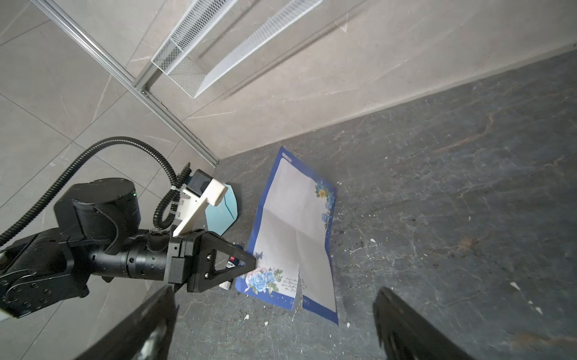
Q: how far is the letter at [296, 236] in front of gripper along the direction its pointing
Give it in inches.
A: About 8 in, forward only.
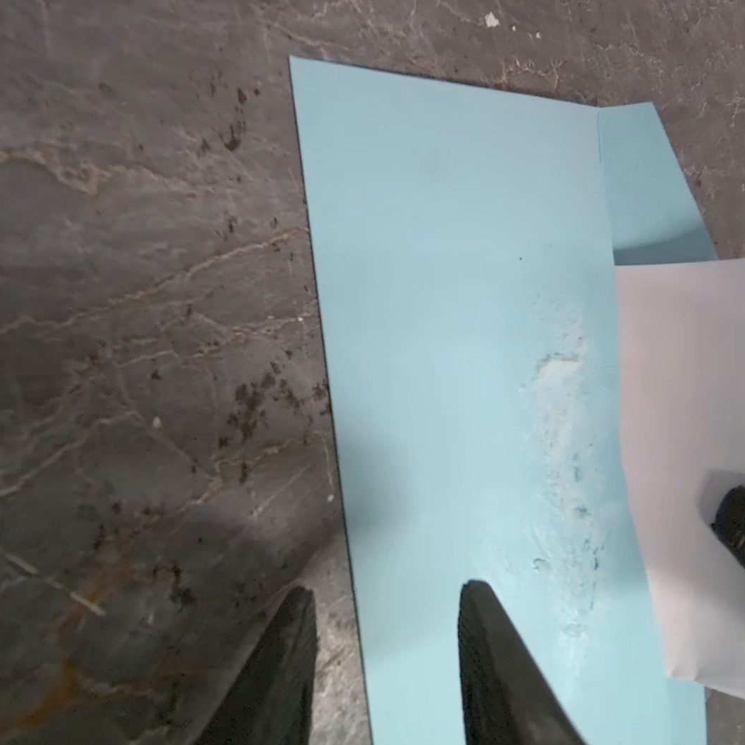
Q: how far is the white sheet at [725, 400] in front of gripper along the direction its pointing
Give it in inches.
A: About 2 in, forward only.
